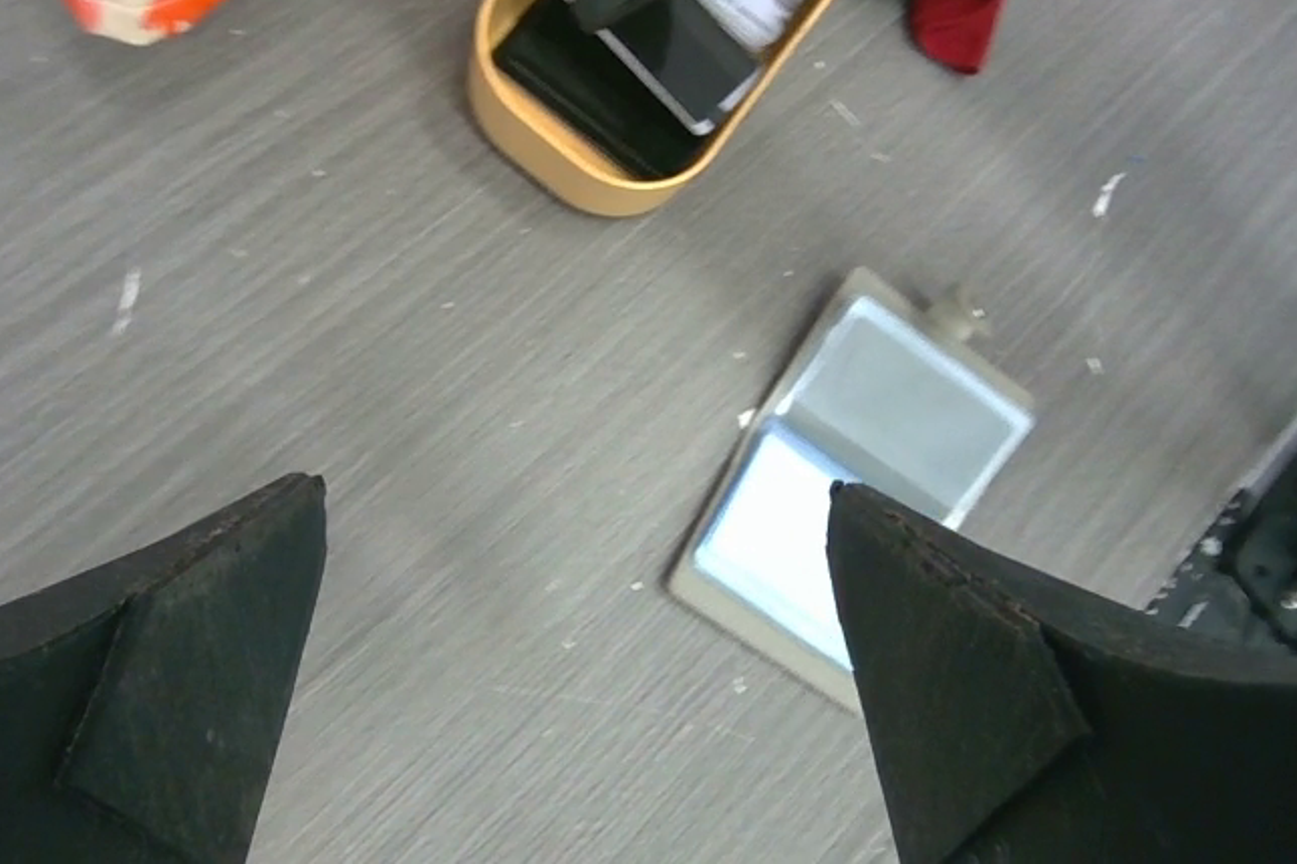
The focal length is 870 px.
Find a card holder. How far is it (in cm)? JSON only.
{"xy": [554, 59], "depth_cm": 35.3}
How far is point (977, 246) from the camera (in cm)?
40.6
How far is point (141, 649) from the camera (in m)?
0.086
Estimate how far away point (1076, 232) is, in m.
0.423
